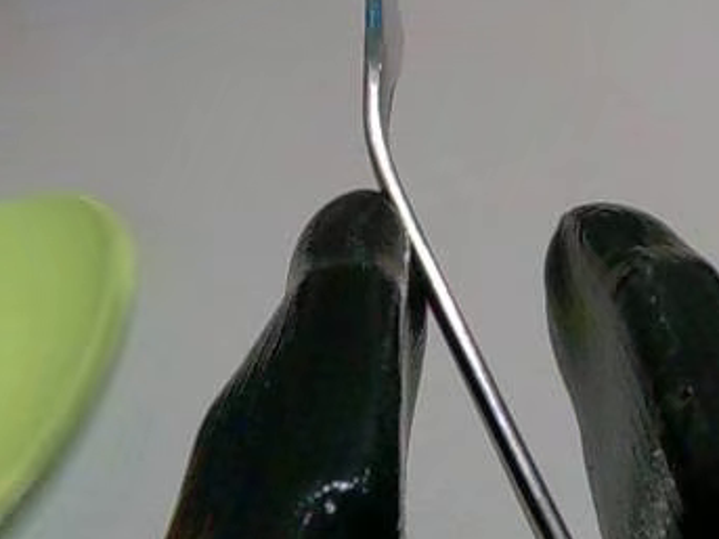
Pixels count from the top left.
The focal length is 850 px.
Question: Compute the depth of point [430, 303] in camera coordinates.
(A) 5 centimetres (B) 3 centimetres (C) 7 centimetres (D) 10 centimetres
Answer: D

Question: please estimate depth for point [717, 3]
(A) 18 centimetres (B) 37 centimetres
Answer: B

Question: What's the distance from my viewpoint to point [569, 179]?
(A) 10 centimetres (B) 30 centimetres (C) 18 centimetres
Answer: B

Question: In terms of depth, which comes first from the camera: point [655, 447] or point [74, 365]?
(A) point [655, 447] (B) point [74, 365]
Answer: A

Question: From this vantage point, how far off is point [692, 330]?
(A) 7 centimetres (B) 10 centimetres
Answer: A

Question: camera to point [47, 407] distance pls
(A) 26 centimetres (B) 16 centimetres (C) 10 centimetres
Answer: A

